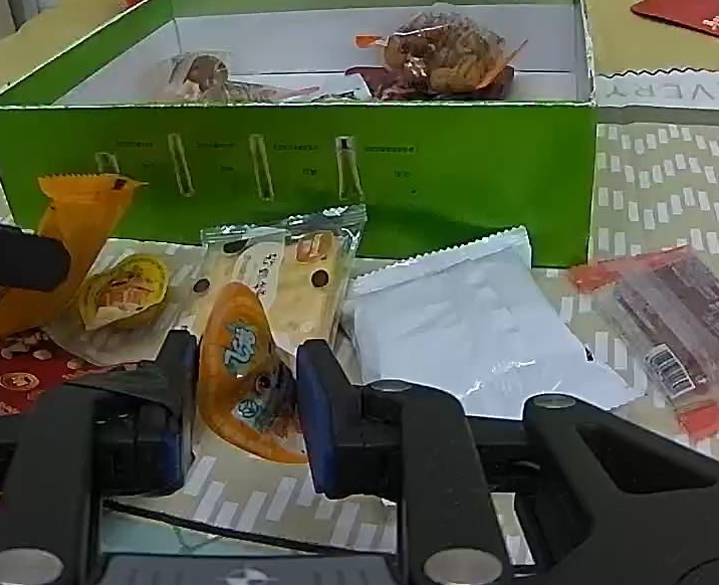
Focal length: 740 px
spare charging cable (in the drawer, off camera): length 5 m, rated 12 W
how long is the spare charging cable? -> The spare charging cable is 5 m long.
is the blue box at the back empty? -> The box at the back is green, not blue, and it has some wrapped items in it.
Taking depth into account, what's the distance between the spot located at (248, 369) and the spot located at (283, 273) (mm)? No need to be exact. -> 138
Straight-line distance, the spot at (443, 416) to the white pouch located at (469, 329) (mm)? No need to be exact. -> 137
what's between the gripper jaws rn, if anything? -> A small orange packet with teal markings and a partly clear wrapper.
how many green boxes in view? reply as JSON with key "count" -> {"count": 1}
